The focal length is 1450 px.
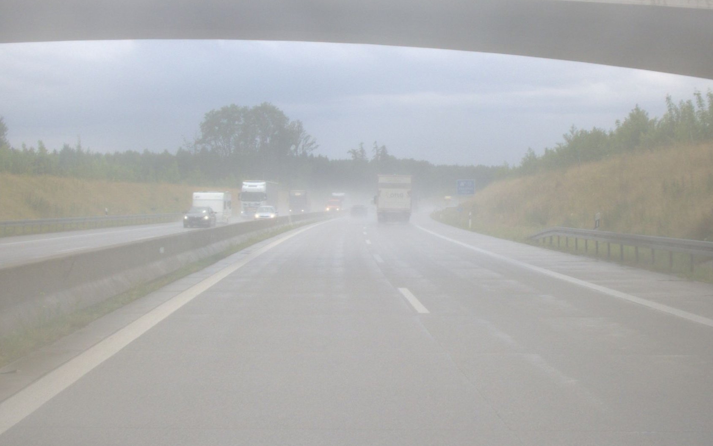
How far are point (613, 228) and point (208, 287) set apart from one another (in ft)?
71.6

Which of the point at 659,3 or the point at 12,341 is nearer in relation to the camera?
the point at 12,341

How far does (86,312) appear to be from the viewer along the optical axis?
18.0m

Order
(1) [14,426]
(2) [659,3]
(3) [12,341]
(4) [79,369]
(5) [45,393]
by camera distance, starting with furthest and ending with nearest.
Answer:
(2) [659,3]
(3) [12,341]
(4) [79,369]
(5) [45,393]
(1) [14,426]

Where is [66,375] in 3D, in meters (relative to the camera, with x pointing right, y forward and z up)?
(-2.53, 12.61, -1.32)

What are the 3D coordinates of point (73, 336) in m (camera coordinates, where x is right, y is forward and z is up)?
(-3.17, 16.24, -1.26)

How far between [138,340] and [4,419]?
230 inches

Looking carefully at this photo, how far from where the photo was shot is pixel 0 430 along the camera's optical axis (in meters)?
9.64

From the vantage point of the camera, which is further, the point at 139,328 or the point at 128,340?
the point at 139,328

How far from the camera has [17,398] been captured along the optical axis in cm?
1086

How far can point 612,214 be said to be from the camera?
44.8m

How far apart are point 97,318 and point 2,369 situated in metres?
4.85

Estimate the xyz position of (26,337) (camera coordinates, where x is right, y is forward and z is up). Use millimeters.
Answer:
(-3280, 14389, -1133)

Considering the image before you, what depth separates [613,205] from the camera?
44.7 m

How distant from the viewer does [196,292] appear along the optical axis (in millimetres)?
24061

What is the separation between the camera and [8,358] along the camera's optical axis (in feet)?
44.3

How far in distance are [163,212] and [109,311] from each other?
1065cm

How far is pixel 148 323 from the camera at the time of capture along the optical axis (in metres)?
18.1

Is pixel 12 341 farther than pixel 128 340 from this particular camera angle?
No

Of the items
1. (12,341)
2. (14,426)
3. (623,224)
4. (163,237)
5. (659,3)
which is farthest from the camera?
(623,224)

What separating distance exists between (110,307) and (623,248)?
2750 centimetres

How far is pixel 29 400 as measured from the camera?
36.4ft

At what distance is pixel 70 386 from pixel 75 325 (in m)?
4.68
